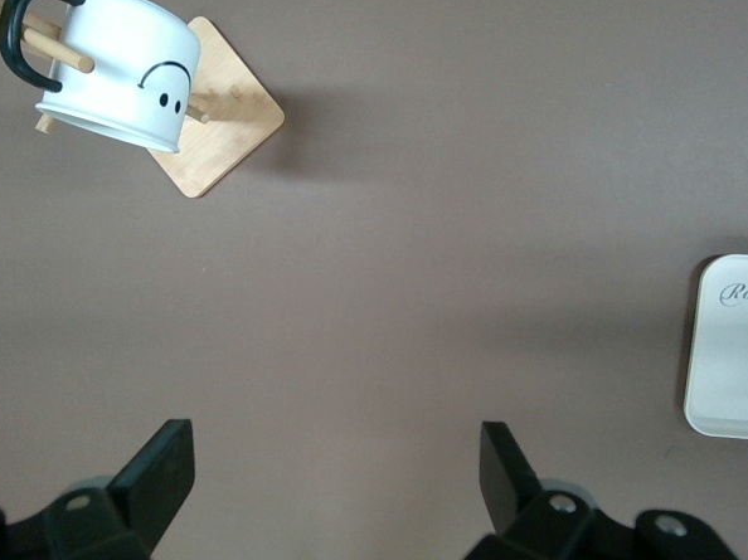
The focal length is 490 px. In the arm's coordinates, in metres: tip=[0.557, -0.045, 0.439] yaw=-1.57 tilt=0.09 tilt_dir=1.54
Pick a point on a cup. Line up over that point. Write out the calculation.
Cup: pixel (119, 64)
Going straight down, the gripper lands at: (392, 282)
Gap right in the image ≈ -0.161 m
Gap up in the image ≈ 0.180 m
Image right, in the arm's axes = (cos(yaw), sin(yaw)) = (cos(-1.57), sin(-1.57)) = (0.001, -1.000)
Image up, in the arm's axes = (-sin(yaw), cos(yaw)) = (1.000, 0.001)
Move = gap right · image right + gap up · image up = -0.161 · (0.001, -1.000) + 0.180 · (1.000, 0.001) = (0.180, 0.161) m
Target = tip + move = (0.557, -0.045) + (0.180, 0.161) = (0.737, 0.116) m
Length of the move = √(0.180² + 0.161²) = 0.241 m
Lined up already (within 0.02 m)? 0.241 ≥ 0.02, so no
